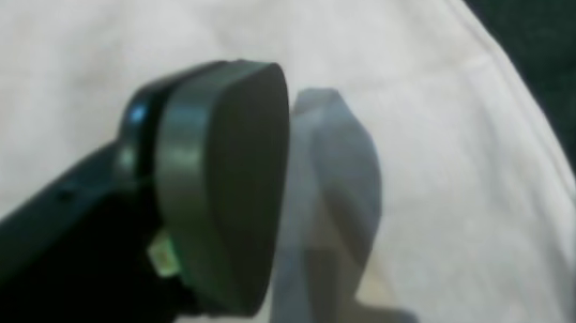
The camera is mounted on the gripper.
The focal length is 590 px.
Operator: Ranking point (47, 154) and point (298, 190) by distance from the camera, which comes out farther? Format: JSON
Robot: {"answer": "point (47, 154)"}
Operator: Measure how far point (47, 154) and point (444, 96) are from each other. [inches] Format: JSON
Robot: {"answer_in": 4.4}
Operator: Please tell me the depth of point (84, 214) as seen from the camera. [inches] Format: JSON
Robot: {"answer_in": 2.9}
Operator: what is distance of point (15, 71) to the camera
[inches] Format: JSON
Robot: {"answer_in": 7.2}
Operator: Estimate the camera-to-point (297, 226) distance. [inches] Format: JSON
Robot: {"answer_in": 5.3}
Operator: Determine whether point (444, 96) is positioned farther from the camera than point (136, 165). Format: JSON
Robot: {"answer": true}
